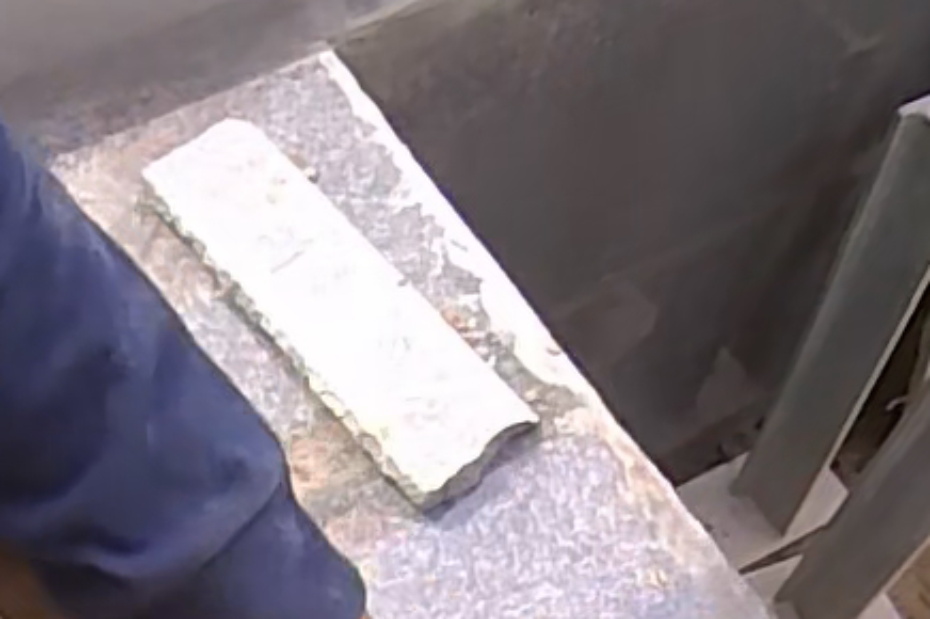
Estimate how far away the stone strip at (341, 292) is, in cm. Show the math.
Edges: (177, 146), (484, 473)
Actual span ≈ 21.8 cm
Apparent span = √((484 - 177)² + (473 - 146)²) = 449 px
Focal length ≈ 1240 px
Distance = focal length · actual span / apparent span = 1240 · 21.8 / 449 = 60.2 cm
